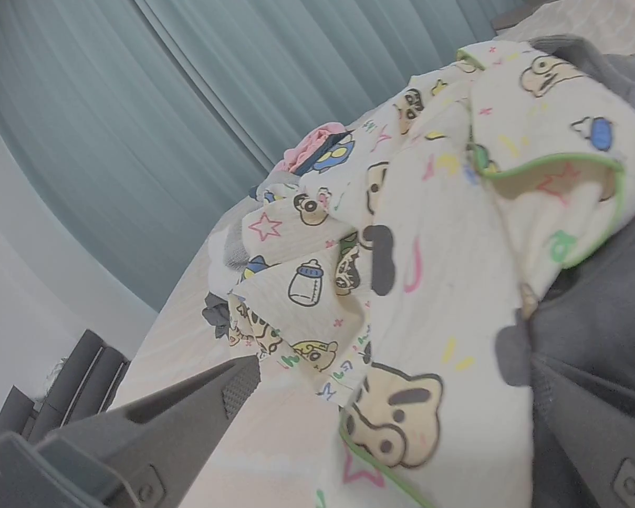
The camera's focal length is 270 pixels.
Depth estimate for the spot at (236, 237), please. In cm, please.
34.6 centimeters from the camera.
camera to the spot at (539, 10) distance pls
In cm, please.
The camera is 52.2 centimeters from the spot at (539, 10).
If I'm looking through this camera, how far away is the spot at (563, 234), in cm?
Close to 7.3 centimeters.
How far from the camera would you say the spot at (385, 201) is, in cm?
Around 12.5 centimeters.
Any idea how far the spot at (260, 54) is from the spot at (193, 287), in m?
That's roughly 1.043 meters.
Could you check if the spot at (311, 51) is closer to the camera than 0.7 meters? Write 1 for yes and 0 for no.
0
